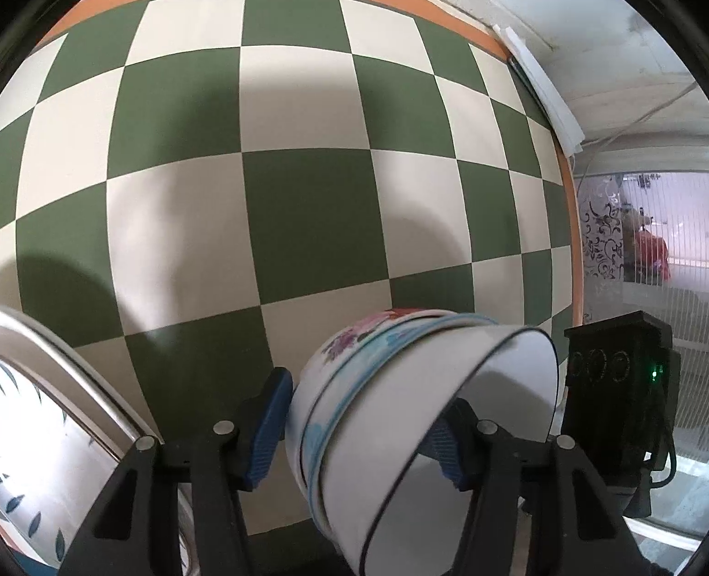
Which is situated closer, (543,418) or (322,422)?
(322,422)

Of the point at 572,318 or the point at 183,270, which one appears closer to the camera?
the point at 183,270

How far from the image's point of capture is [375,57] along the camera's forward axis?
0.146 metres

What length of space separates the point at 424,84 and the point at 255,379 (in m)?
0.224

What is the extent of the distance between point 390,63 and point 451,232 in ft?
0.429

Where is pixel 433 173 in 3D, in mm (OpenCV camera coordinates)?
(52, -76, 170)

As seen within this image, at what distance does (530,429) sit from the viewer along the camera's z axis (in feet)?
0.327

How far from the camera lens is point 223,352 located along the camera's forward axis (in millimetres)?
122

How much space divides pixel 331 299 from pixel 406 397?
88 mm

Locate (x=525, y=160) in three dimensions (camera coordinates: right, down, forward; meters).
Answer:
(0.170, -0.129, 0.223)

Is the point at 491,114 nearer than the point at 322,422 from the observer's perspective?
No

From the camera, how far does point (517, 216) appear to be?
0.708ft

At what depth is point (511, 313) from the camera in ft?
0.716

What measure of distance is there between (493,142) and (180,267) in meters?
0.248

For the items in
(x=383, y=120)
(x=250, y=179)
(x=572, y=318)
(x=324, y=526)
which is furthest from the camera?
(x=572, y=318)

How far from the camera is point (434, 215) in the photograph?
0.564ft

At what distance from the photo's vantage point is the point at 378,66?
0.147 meters

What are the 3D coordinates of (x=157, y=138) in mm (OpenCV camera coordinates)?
(-96, -75, 98)

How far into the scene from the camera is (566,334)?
17.1cm

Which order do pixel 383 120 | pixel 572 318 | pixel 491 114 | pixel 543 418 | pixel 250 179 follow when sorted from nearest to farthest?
pixel 543 418 < pixel 250 179 < pixel 383 120 < pixel 491 114 < pixel 572 318

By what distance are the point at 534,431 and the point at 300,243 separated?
145 mm

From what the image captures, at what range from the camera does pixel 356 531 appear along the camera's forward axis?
1.88 inches

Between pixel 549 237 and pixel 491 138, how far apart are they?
0.127 metres
